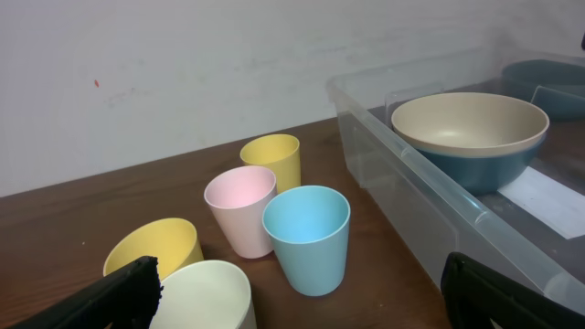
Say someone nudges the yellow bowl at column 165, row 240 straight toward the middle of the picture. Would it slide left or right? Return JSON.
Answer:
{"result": "right"}
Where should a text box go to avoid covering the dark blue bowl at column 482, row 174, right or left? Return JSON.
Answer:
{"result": "left"}
